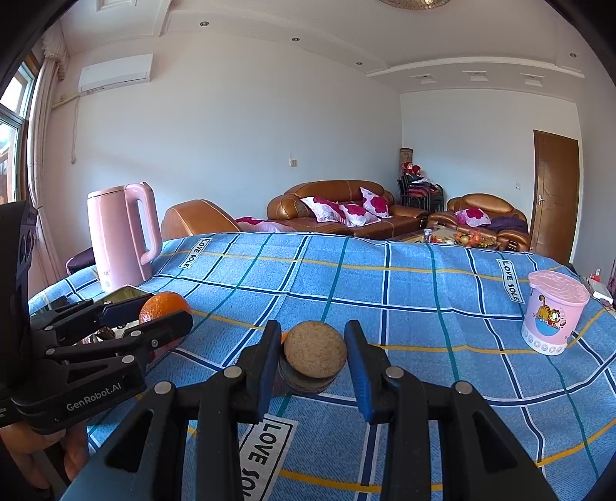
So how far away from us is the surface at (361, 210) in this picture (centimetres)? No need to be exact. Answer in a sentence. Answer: The camera is separated from the surface at (361, 210) by 260 cm.
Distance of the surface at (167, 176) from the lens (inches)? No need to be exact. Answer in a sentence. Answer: The distance from the camera to the surface at (167, 176) is 74 in.
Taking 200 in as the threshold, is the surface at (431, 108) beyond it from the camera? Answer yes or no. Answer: no
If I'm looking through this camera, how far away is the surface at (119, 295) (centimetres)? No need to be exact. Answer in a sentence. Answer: The z-distance from the camera to the surface at (119, 295) is 28 cm.
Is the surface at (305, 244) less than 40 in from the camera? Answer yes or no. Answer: yes
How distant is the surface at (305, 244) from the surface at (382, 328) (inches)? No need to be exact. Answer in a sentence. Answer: Going straight from the surface at (382, 328) to the surface at (305, 244) covers 9 in.
